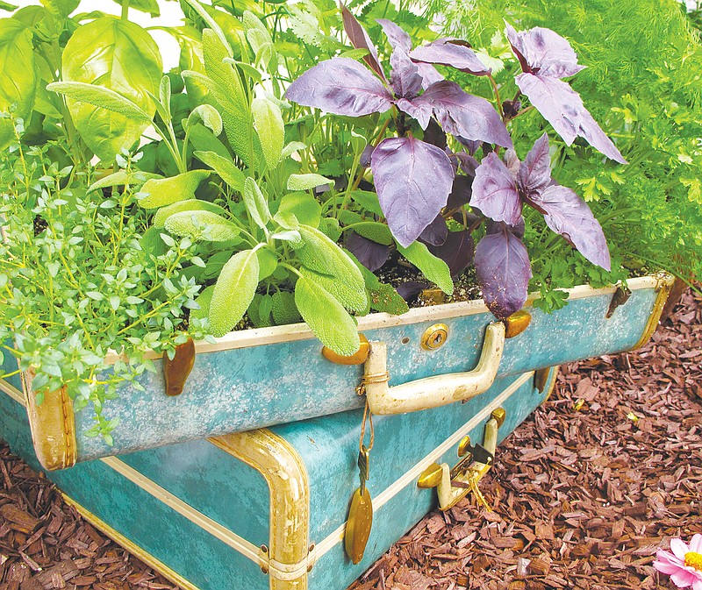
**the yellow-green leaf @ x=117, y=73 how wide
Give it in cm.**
approximately 7.4 cm

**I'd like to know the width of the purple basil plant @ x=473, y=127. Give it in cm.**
approximately 28.6 cm

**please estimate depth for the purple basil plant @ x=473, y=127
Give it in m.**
approximately 0.725 m

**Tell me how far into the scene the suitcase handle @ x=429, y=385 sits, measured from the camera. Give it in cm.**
approximately 82.1 cm

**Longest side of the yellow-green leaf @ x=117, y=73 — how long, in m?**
approximately 0.110 m

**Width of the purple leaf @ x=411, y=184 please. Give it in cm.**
approximately 5.5 cm

